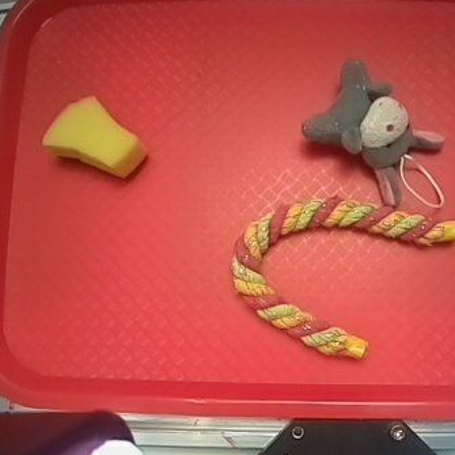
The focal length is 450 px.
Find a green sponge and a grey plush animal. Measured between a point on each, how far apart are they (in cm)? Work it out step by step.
Green sponge: pixel (94, 139), depth ≈ 28.7 cm
Grey plush animal: pixel (366, 126), depth ≈ 27.5 cm
Difference in the image plane ≈ 17.4 cm
Depth difference = 28.7 − 27.5 = 1.2 cm
Straight-line distance = √(difference in the image plane² + depth difference²) = √(17.4² + 1.2²) = 17.4 cm
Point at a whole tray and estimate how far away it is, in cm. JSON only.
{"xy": [291, 361], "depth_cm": 29.3}
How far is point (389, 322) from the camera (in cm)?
29.3
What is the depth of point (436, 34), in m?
0.31
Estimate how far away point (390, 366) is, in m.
0.29
